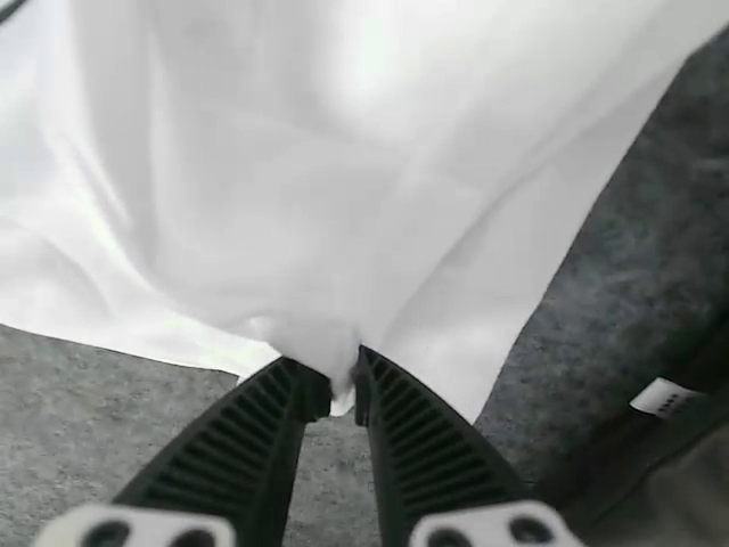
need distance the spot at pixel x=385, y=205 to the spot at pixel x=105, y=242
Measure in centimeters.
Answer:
7.4 centimeters
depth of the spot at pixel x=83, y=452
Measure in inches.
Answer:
7.9 inches
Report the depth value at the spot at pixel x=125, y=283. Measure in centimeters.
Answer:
14.0 centimeters
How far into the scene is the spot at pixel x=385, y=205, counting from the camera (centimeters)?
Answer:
12.2 centimeters
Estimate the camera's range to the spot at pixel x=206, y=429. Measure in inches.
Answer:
3.7 inches
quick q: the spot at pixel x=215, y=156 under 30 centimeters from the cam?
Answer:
yep
